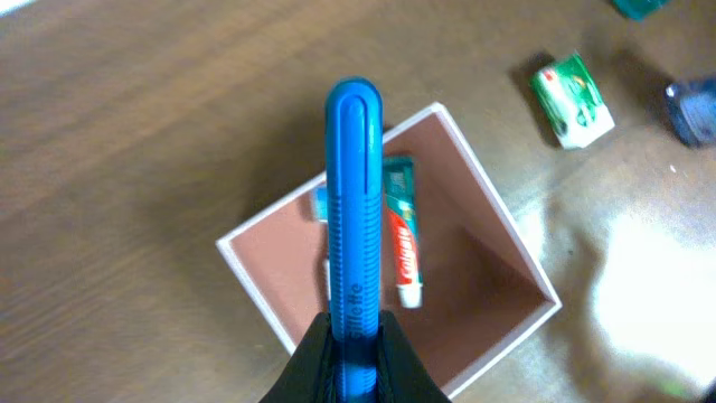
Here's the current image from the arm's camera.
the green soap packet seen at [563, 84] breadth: 56 mm
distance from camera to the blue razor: 64 mm
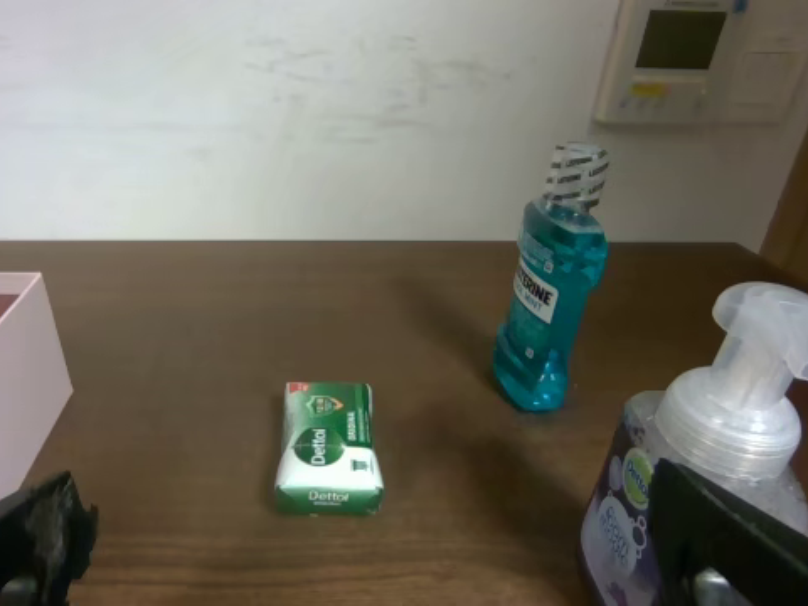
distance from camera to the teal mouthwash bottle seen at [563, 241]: 328 mm
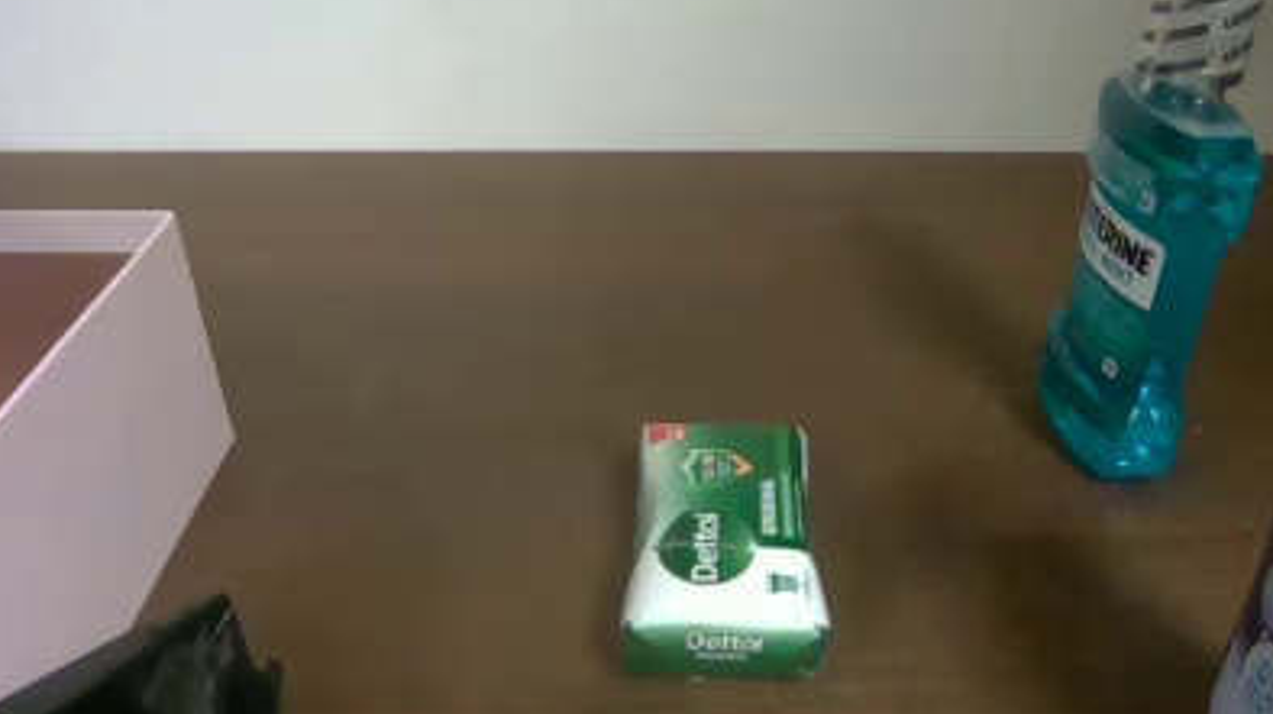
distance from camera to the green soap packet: 284 mm
